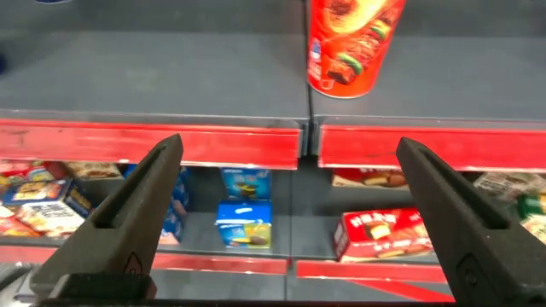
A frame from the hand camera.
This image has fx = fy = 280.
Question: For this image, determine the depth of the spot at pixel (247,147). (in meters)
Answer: about 0.254m

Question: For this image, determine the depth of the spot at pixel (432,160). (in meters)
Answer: about 0.106m

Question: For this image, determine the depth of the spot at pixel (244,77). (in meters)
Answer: about 0.283m

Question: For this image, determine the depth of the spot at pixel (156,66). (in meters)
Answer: about 0.299m

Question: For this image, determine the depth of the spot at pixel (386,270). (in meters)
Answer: about 0.560m

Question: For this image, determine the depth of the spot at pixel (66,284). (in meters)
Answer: about 0.059m

